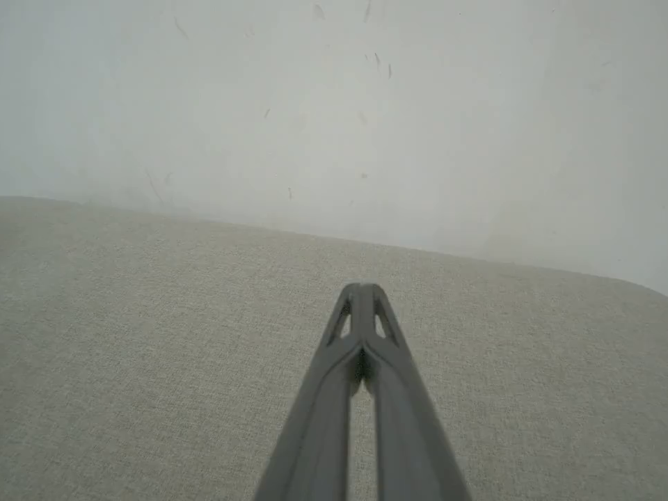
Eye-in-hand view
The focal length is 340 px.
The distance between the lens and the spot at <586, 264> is 0.54 metres.
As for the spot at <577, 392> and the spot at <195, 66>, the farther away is the spot at <195, 66>.
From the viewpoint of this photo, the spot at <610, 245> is 0.51 metres away.
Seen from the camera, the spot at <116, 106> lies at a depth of 0.59 metres.
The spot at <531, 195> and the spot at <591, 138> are 0.11 metres apart.
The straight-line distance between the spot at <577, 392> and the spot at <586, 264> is 0.37 metres.
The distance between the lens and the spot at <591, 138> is 0.43 metres.
